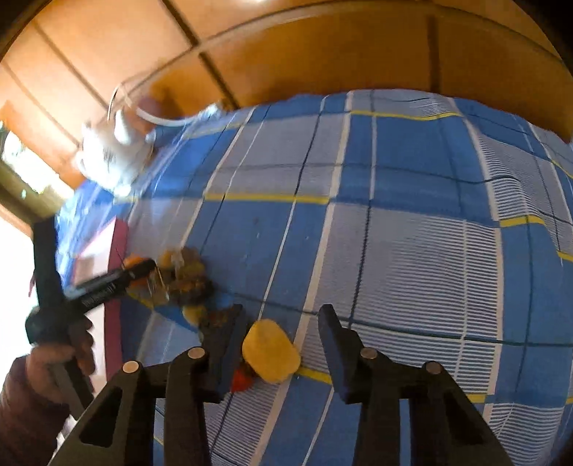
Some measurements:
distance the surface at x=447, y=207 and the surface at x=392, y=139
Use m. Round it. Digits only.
0.11
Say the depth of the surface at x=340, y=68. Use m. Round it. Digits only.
0.29
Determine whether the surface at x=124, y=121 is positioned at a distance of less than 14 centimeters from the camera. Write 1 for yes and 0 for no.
0
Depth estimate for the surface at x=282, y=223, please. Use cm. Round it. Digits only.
22
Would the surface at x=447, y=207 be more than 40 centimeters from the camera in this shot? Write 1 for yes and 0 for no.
0
